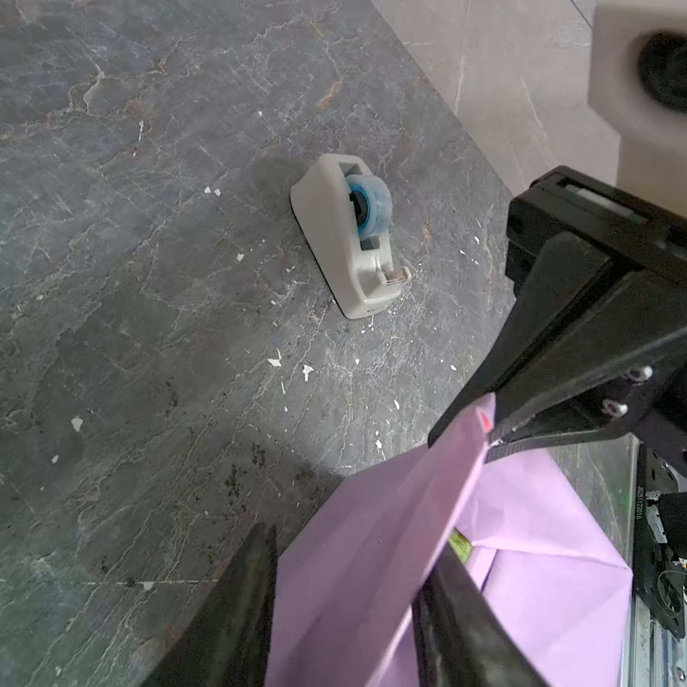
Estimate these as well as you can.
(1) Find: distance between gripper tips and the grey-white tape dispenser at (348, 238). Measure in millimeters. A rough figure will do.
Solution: 226
